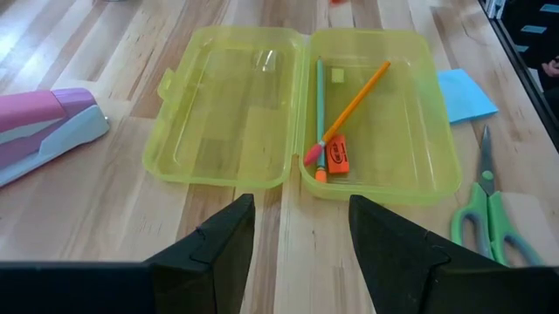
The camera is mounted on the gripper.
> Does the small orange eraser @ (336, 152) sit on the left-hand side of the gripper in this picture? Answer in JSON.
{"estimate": false}
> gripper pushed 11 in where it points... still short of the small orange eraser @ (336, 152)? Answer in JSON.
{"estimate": false}
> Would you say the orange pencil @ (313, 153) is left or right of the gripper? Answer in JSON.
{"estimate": "right"}
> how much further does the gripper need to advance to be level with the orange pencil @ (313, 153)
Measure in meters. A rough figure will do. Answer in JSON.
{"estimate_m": 0.17}
